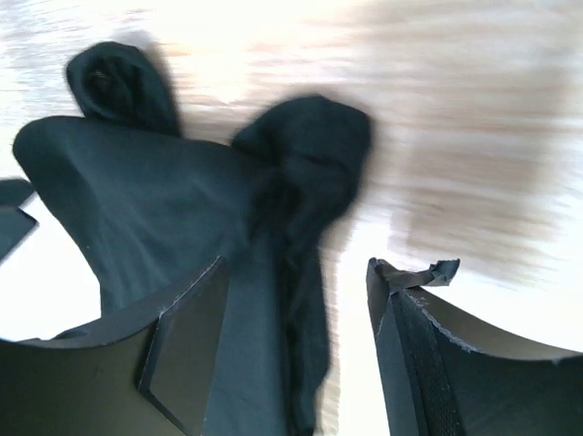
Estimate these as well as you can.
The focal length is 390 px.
From this vantage point, how far off is the spot at x=405, y=16, in centimeters? Reply in plain English.
Close to 12.4cm.
How much distance lies between the spot at x=371, y=15 and the spot at x=313, y=315, point to point, in centimeters? Reply in plain English.
Roughly 13.1cm in a straight line.
What's the length of the vector from the spot at x=272, y=374 to the spot at x=263, y=258, in centimeters? Reply in plain English.
That's roughly 6.1cm.
Can you tell how far the spot at x=371, y=15 is from the camera, in centimeters? Reply in plain English.
It's about 13.0cm away.
Which object, the spot at x=216, y=130 or the spot at x=52, y=112, has more distance to the camera? Reply in plain English.
Farther: the spot at x=52, y=112
